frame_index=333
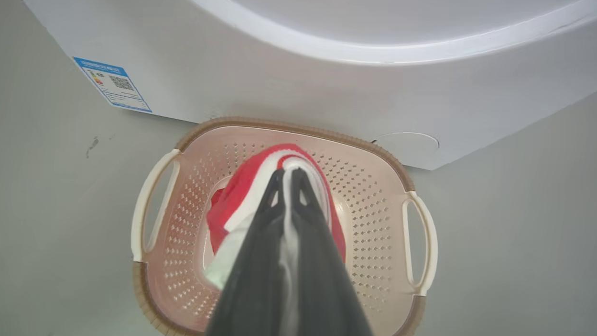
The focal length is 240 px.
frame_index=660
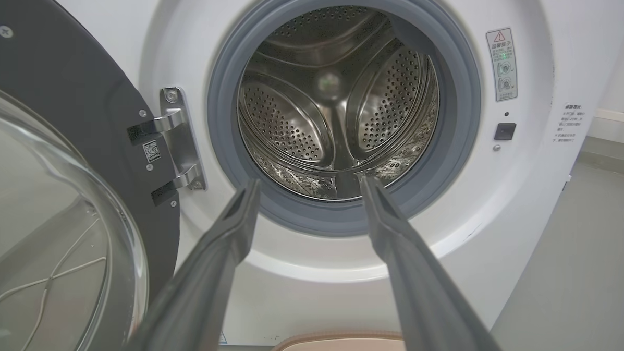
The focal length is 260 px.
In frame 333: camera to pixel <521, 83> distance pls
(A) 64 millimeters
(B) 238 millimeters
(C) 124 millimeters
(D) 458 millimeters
(B)
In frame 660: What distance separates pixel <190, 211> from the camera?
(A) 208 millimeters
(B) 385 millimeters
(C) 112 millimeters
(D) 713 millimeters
(B)
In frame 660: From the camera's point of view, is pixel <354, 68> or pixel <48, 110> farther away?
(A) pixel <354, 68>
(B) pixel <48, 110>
(A)
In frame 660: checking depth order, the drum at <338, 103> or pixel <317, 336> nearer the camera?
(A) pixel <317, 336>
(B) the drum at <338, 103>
(A)
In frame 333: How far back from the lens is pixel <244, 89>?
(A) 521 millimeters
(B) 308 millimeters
(B)
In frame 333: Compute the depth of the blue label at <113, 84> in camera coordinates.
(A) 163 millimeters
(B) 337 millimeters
(B)
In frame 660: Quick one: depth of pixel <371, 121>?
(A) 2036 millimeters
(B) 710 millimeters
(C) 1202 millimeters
(B)
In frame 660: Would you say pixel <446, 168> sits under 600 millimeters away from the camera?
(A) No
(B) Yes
(B)
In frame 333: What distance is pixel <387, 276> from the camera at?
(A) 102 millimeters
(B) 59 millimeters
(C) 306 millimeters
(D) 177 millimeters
(C)
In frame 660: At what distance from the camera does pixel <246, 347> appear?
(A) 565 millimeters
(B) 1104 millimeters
(A)
